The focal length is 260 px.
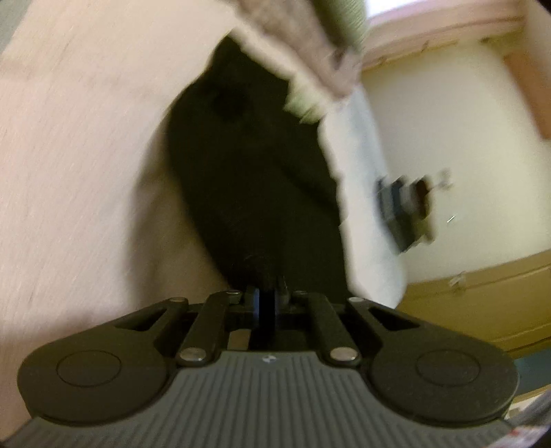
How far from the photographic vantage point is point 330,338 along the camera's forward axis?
71 mm

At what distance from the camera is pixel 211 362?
63mm

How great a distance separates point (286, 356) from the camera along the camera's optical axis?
6.4cm

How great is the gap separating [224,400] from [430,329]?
6.4 cm

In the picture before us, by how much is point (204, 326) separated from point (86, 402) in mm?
47

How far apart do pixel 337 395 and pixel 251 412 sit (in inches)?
0.76

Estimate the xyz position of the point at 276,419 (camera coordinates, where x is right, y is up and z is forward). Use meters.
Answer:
(0.001, -0.039, 0.043)

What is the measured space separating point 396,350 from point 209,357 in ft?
0.17

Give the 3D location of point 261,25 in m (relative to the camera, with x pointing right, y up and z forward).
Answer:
(-0.026, 0.452, 0.463)

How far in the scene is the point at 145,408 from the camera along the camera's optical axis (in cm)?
4.1

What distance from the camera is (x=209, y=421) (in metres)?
0.04

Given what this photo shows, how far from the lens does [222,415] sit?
0.04 metres

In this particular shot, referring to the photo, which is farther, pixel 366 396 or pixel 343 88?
pixel 343 88

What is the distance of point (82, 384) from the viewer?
43 millimetres

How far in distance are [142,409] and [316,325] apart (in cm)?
5.8

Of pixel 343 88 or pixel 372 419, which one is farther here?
pixel 343 88

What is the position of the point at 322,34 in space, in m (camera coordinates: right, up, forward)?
(0.140, 0.534, 0.579)

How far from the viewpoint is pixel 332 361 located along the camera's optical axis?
61mm

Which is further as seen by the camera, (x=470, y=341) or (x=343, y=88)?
(x=343, y=88)

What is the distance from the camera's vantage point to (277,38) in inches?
20.64
